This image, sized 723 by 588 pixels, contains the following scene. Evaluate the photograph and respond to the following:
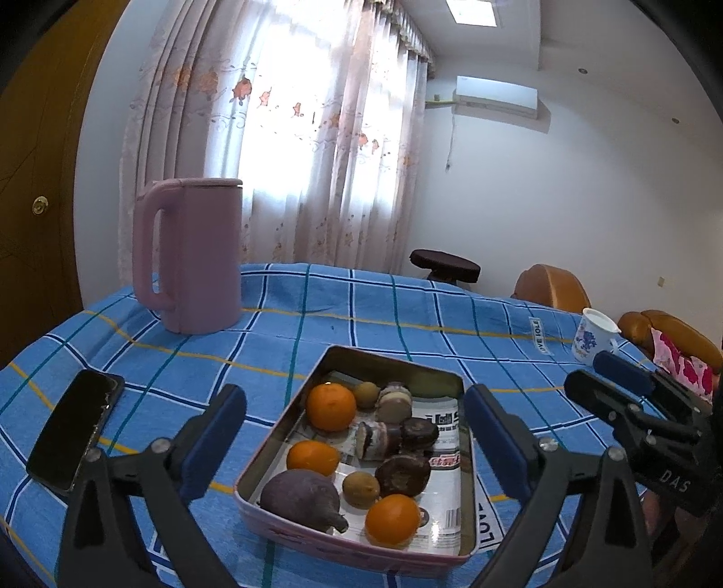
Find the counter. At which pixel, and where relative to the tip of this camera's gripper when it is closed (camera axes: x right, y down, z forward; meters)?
[407, 308], offset (0.094, -0.037, 0.345)

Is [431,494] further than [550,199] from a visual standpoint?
No

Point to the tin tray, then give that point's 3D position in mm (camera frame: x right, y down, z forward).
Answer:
(466, 534), at (76, 151, 128)

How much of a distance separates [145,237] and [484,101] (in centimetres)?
281.2

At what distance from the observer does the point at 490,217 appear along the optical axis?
2241 millimetres

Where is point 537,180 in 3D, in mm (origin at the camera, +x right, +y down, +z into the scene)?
(1672, -1177, 1908)

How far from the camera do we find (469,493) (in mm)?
154

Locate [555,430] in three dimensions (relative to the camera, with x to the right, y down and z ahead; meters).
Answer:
(0.250, 0.150, 0.251)

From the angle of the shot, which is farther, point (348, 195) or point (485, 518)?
point (348, 195)

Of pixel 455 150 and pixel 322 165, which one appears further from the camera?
pixel 455 150

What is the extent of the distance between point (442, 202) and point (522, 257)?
926 millimetres

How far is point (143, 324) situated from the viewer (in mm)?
322

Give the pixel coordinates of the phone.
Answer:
(72, 434)

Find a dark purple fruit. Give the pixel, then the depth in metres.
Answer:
[299, 493], 0.127 metres

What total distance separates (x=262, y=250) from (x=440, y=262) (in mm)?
1415

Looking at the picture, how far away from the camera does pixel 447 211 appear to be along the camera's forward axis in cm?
242.2

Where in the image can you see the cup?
(592, 335)

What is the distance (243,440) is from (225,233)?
0.863 ft

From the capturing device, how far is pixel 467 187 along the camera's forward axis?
2268 mm

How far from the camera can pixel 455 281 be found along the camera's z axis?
7.053ft

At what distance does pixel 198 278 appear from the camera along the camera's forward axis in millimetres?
325

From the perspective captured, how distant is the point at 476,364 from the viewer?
0.381m
